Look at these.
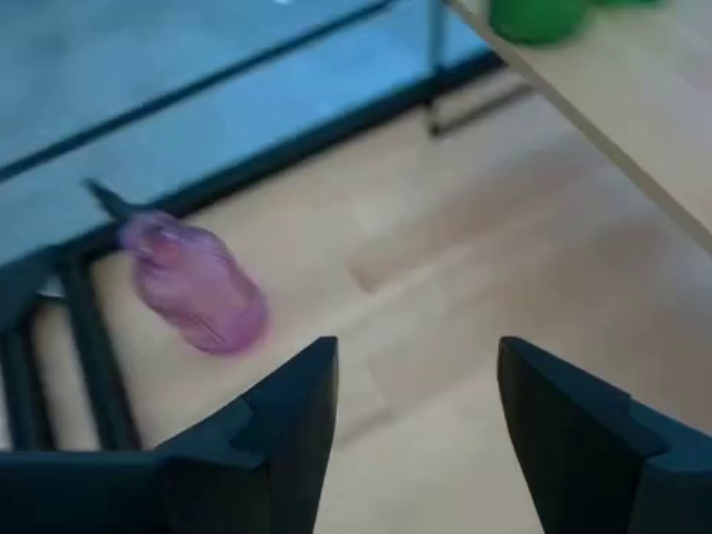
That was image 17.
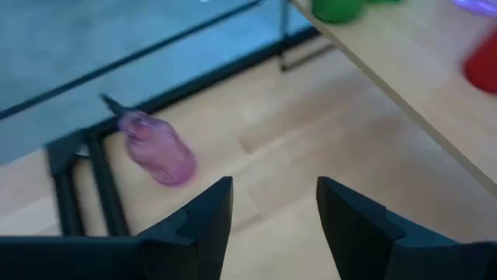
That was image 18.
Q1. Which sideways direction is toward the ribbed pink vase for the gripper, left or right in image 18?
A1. Left.

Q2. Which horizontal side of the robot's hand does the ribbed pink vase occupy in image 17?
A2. Left.

